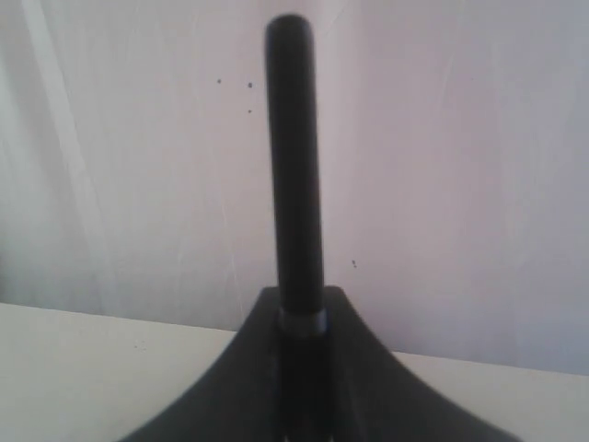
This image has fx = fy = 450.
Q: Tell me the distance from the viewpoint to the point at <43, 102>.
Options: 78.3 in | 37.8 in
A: 37.8 in
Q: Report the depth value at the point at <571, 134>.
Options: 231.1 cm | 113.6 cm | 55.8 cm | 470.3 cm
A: 55.8 cm
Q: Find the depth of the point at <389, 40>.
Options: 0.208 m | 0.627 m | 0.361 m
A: 0.627 m
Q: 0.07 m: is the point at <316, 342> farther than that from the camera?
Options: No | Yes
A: Yes
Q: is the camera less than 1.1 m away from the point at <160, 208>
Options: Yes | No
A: Yes
